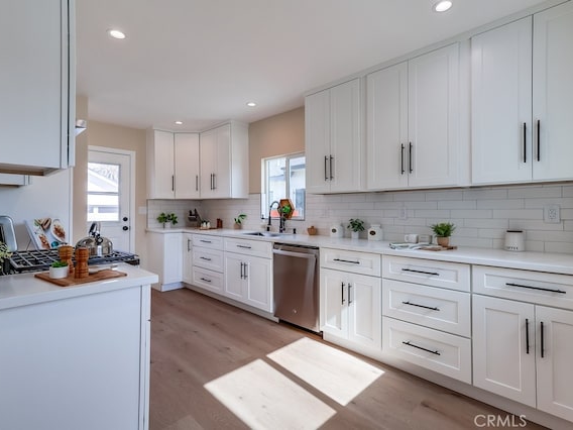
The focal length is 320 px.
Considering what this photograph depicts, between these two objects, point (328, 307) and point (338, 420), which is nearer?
point (338, 420)

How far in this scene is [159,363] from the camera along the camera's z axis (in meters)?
2.50

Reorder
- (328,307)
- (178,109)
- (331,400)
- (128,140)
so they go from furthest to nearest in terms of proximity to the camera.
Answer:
(128,140), (178,109), (328,307), (331,400)

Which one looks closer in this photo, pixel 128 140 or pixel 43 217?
pixel 43 217

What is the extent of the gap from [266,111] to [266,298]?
231 cm

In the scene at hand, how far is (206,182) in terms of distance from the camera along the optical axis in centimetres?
483

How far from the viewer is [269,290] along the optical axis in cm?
334

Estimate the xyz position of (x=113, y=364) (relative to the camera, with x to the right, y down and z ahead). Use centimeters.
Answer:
(-74, 64, 138)

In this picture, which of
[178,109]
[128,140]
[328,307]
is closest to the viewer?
[328,307]

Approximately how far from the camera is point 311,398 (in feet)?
6.59

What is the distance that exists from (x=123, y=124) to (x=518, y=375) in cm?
525

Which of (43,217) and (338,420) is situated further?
(43,217)

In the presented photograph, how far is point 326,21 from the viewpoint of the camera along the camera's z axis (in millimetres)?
2106

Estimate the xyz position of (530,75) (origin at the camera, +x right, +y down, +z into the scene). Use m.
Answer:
(1.55, -0.89, 1.93)

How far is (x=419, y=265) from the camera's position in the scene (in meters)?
2.17

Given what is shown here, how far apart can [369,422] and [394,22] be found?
8.22 feet

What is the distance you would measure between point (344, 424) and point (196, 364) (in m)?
1.24

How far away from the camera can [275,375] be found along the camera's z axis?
7.51 ft

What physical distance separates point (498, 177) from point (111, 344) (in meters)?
2.42

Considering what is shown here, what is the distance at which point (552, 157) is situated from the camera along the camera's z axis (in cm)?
187

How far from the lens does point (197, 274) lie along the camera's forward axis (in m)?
4.46

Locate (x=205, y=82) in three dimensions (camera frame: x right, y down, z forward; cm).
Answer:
(-79, -131, 314)

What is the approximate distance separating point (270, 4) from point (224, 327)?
2.81 meters
